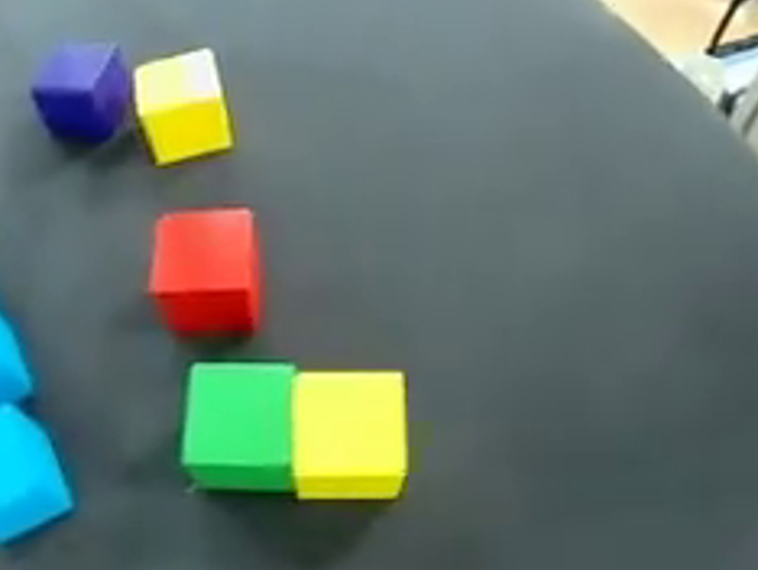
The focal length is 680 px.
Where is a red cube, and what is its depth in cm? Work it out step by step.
Location: (205, 254)
Opposite edges: (205, 212), (205, 335)
Apparent span = 335 - 212 = 123 px
True span ~ 4.1 cm
Depth = focal length * true span / apparent span = 680 * 4.1 / 123 = 22.7 cm
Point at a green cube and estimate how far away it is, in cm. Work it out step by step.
Location: (234, 442)
Opposite edges: (186, 423), (290, 429)
Apparent span = sqrt((290 - 186)**2 + (429 - 423)**2) = 104 px
True span ~ 2.9 cm
Depth = focal length * true span / apparent span = 680 * 2.9 / 104 = 19.0 cm
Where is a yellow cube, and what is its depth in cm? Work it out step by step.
Location: (351, 435)
Opposite edges: (293, 435), (406, 435)
Apparent span = 406 - 293 = 113 px
True span ~ 3.1 cm
Depth = focal length * true span / apparent span = 680 * 3.1 / 113 = 18.7 cm
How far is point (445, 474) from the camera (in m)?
0.209
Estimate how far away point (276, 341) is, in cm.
23.1
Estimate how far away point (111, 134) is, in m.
0.275
